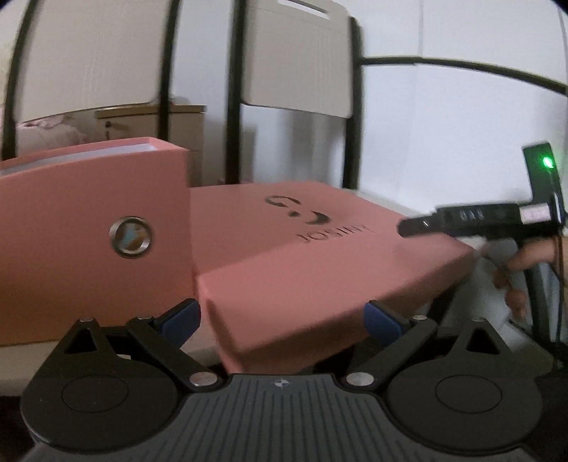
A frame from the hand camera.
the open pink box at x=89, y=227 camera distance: 11.9cm
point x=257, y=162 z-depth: 115.3cm
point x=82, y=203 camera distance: 11.3cm
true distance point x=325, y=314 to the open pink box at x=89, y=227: 14.0cm
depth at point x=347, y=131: 61.7cm
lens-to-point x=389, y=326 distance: 11.0cm
